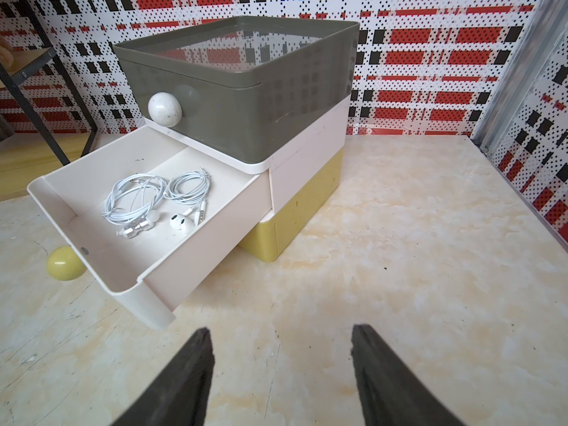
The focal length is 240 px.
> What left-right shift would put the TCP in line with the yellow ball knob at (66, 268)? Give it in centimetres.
Left by 18.4 centimetres.
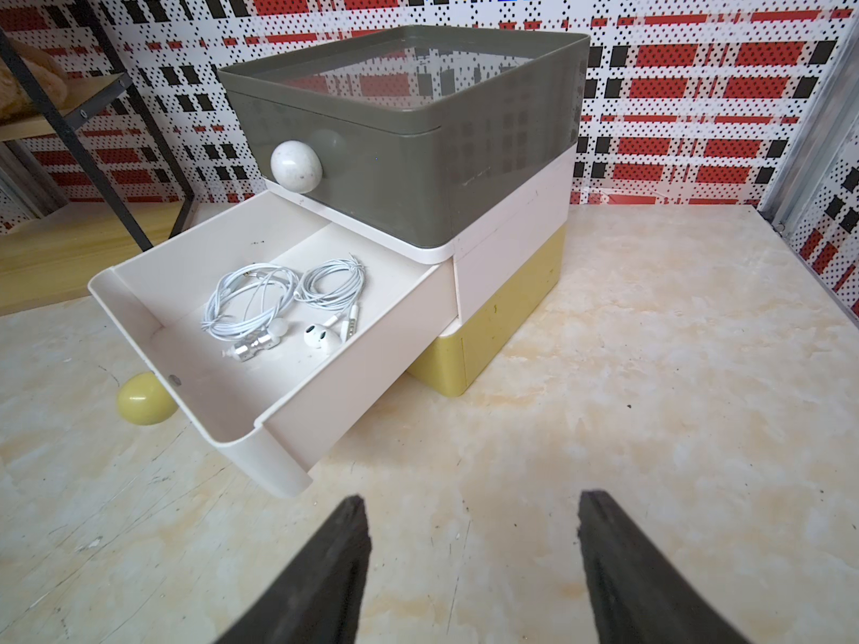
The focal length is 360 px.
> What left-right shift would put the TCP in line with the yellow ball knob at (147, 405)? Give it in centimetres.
Left by 18.4 centimetres.
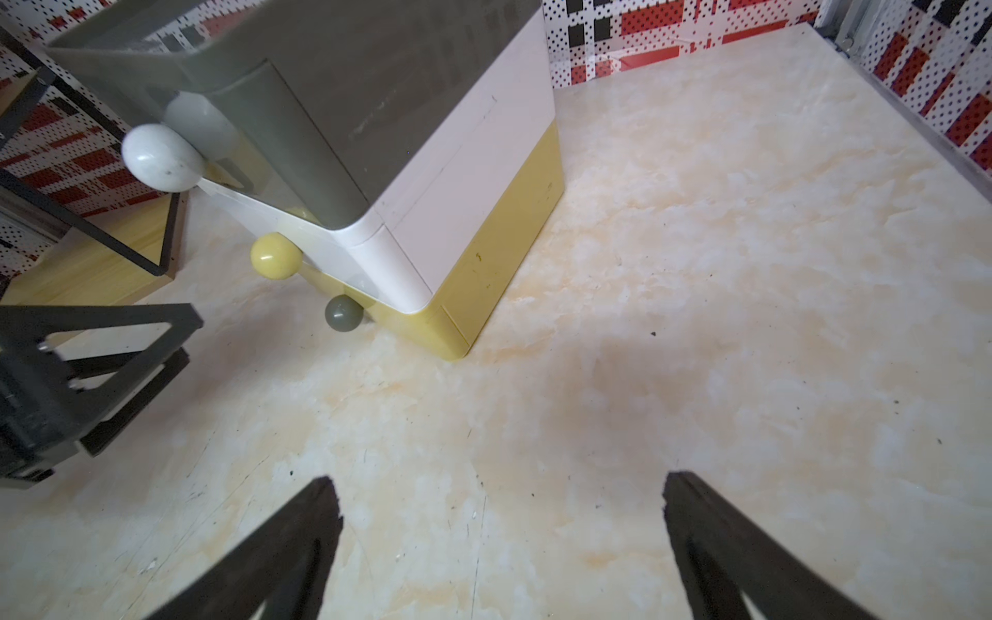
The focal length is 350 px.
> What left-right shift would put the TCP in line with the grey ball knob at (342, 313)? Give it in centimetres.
Left by 12.7 centimetres.
